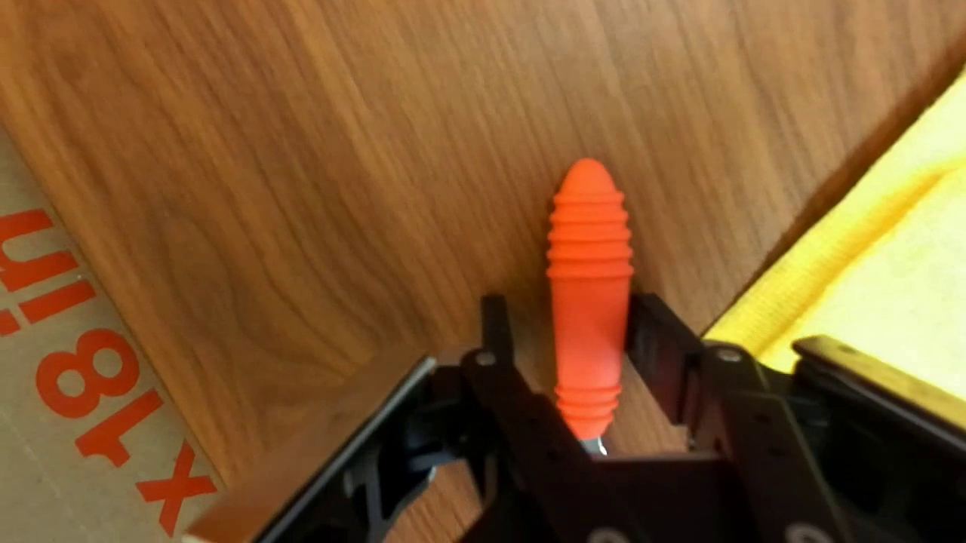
Input: I'm about to grab the spoon at [590, 299]. How wide is it?
Output: Roughly 2.2cm.
Input: Give me the depth of the cardboard at [38, 468].
Output: Estimated at 15.5cm.
Input: Tell me the actual length of the spoon at [590, 299].
Output: Roughly 8.3cm at its longest.
